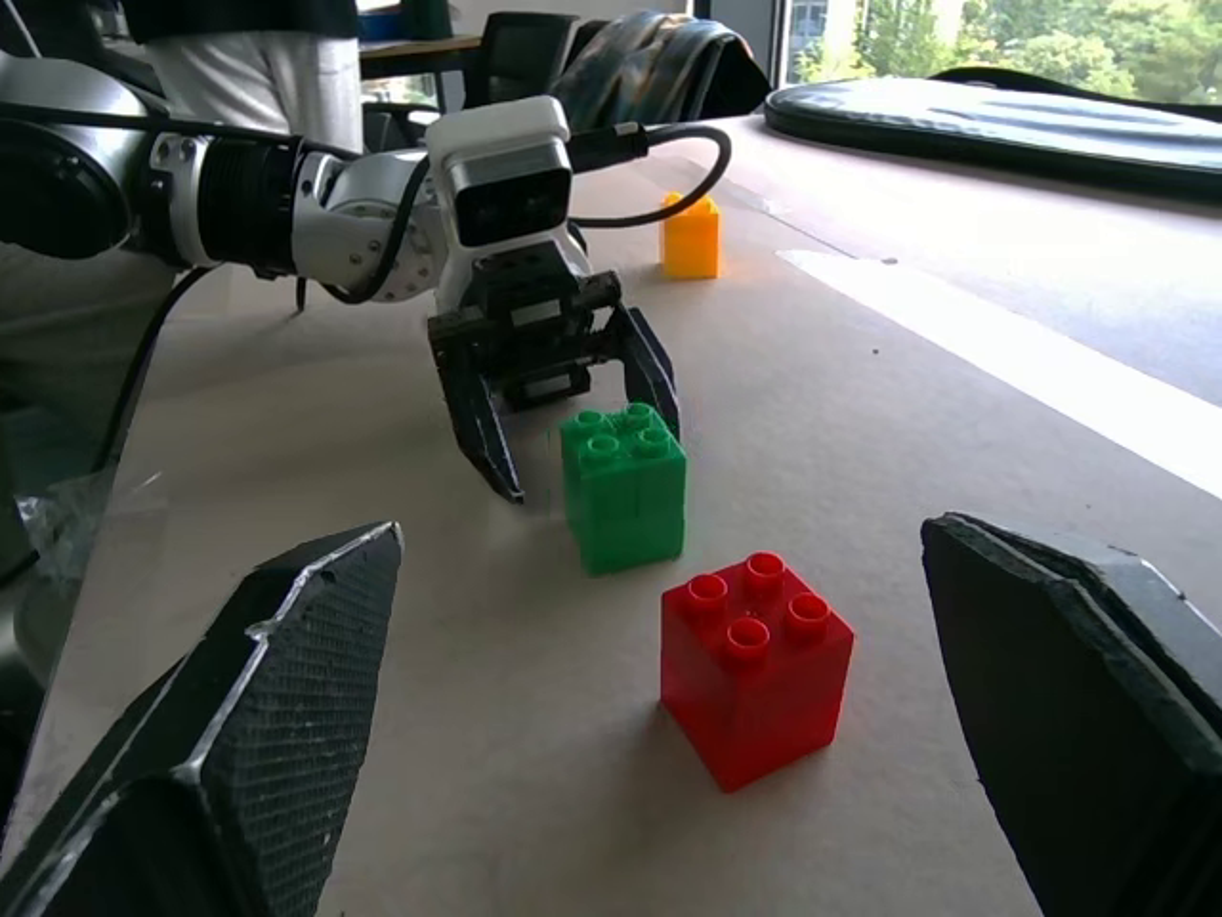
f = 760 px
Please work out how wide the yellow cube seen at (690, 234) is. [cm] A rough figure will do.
Approximately 3 centimetres.
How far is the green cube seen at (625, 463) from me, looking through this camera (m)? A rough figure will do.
It's roughly 0.21 metres from the lens.
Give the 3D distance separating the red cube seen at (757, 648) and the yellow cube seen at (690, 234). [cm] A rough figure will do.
I get 31 centimetres.
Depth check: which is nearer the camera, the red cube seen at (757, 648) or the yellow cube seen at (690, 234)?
The closer one is the red cube.
